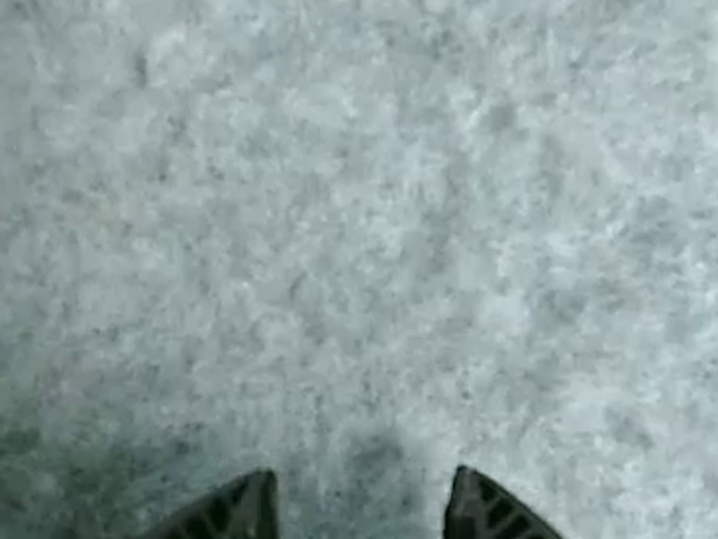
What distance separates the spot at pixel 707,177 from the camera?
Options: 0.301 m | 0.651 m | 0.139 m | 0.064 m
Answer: 0.139 m
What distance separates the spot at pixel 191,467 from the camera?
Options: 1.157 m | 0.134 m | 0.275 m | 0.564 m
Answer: 0.134 m
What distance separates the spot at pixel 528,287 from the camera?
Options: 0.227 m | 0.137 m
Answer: 0.137 m
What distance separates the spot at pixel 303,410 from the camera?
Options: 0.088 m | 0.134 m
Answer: 0.134 m
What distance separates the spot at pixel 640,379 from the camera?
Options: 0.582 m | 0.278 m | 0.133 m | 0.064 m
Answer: 0.133 m
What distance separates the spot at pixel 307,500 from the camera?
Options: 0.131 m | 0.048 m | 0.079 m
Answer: 0.131 m
